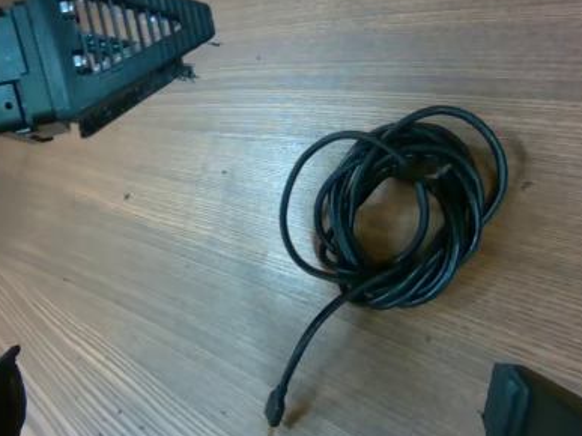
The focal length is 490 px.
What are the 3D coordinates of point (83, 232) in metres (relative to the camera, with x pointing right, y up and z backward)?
(-0.234, -0.016, -0.538)

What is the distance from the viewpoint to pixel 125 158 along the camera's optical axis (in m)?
0.530

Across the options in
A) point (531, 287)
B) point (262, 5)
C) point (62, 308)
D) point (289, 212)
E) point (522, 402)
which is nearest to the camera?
point (522, 402)

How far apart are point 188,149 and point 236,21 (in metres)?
0.139

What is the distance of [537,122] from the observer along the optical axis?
300 mm

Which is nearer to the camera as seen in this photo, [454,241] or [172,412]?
[454,241]

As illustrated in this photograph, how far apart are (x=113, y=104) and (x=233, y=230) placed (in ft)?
0.518

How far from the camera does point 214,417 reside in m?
0.373

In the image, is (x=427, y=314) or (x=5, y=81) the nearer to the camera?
(x=5, y=81)

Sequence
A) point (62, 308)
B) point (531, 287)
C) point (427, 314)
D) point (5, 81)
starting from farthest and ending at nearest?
point (62, 308) → point (427, 314) → point (531, 287) → point (5, 81)

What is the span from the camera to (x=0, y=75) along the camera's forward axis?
0.609 feet

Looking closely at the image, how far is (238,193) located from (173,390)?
17.4 centimetres

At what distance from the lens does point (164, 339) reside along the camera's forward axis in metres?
0.424

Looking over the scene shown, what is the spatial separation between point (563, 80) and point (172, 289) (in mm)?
336

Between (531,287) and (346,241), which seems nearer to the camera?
(531,287)

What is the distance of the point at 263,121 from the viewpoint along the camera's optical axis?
42.7 cm

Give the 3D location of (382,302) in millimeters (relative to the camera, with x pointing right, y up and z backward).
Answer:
(55, -52, -302)

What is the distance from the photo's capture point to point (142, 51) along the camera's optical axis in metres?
0.200

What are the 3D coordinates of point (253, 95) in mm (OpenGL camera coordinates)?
(-35, 112, -444)

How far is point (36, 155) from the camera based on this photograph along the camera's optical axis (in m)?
0.651

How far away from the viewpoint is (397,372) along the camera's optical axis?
307mm

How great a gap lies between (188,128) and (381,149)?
240mm

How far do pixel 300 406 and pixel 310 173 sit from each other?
0.171 metres
